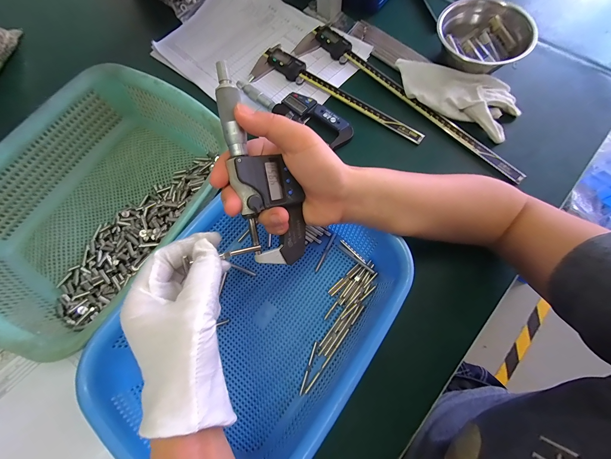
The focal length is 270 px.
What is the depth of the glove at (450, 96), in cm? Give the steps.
Opposite edges: (396, 59), (501, 115)
Actual size ~ 17.2 cm
Size in pixels = sqrt((501 - 396)**2 + (115 - 59)**2) = 119 px
Distance = focal length * actual size / size in pixels = 270 * 17.2 / 119 = 39.0 cm
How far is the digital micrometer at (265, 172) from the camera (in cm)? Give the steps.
Opposite edges: (222, 61), (259, 263)
Actual size ~ 16.0 cm
Size in pixels = sqrt((259 - 222)**2 + (263 - 61)**2) = 205 px
Distance = focal length * actual size / size in pixels = 270 * 16.0 / 205 = 21.1 cm
